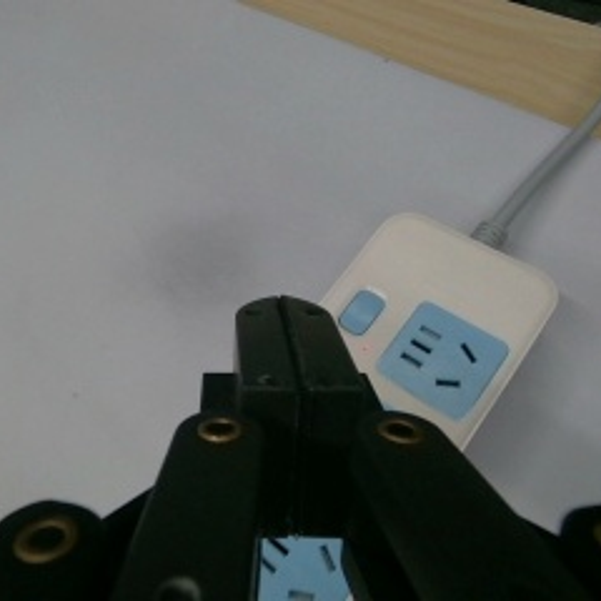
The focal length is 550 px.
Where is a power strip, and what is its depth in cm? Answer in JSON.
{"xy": [439, 304], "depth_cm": 19.8}
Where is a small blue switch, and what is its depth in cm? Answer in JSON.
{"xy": [364, 306], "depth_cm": 20.4}
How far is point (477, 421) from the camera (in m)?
0.177
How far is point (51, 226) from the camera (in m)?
0.297
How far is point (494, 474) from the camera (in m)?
0.194
